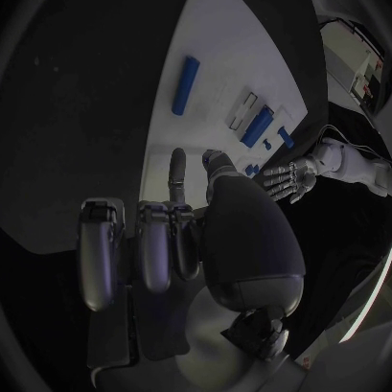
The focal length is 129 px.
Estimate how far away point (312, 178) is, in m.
0.318
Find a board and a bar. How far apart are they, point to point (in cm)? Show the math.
Board: at (220, 45), depth ≈ 10.6 cm
Bar: at (185, 86), depth ≈ 11.8 cm
Difference across the image ≈ 5.6 cm
Depth difference = 11.8 - 10.6 = 1.2 cm
Total distance = √(difference across the image² + depth difference²) = √(5.6² + 1.2²) = 5.7 cm
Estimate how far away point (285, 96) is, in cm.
20.4
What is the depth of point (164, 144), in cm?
18.5
